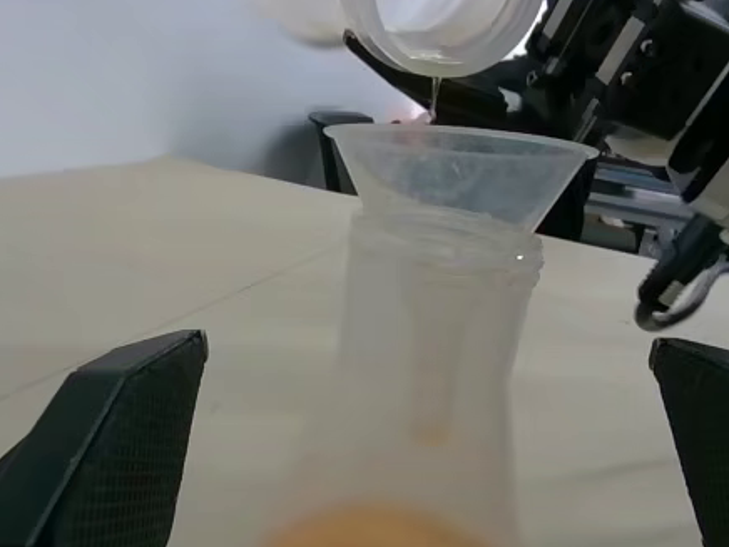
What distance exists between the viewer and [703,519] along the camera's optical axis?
0.271ft

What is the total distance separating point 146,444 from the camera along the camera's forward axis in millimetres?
75

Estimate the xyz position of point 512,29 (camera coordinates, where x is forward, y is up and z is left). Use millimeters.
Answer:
(177, 65, -39)

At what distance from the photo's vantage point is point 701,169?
0.571ft

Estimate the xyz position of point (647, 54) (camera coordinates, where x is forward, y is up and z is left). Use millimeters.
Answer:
(167, 55, -72)

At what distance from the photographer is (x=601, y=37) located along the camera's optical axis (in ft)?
0.588

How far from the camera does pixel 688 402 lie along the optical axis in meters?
0.089

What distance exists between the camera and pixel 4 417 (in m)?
0.284

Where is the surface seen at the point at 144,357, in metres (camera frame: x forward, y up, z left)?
(0.081, -0.010, 0.027)

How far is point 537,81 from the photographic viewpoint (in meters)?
0.205

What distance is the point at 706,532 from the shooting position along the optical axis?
0.082 meters

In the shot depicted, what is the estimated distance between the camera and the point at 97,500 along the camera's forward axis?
2.50 inches

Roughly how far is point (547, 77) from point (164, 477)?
0.168 meters
